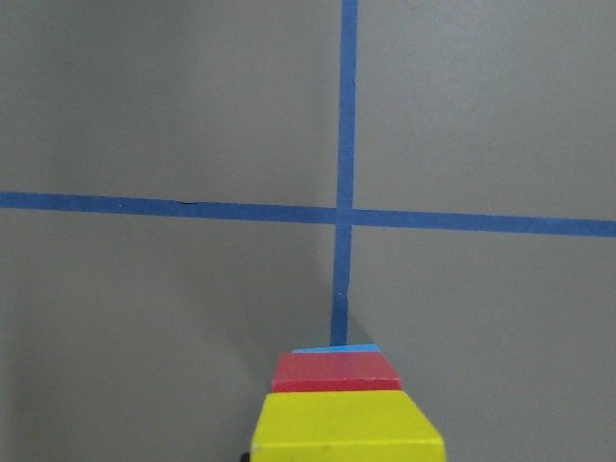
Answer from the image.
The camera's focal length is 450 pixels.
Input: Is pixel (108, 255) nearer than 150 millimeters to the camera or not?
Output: Nope.
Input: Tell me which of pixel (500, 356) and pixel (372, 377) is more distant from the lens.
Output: Pixel (500, 356).
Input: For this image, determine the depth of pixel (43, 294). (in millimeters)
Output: 271 millimeters.
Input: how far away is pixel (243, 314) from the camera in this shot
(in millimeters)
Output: 269 millimeters.
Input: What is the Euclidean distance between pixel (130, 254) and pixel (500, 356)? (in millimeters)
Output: 231 millimeters.
